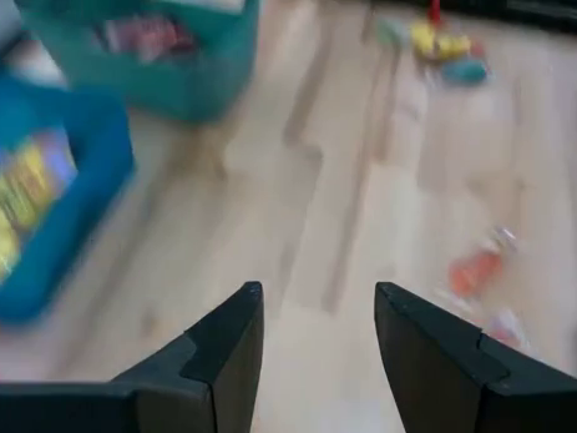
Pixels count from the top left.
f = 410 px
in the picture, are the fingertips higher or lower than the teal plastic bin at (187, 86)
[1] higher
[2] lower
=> [2]
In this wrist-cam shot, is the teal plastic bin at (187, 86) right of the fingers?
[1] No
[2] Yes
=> [1]
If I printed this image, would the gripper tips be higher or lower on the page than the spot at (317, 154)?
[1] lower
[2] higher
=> [1]
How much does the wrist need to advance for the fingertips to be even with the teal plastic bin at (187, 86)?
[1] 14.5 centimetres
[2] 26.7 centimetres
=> [2]
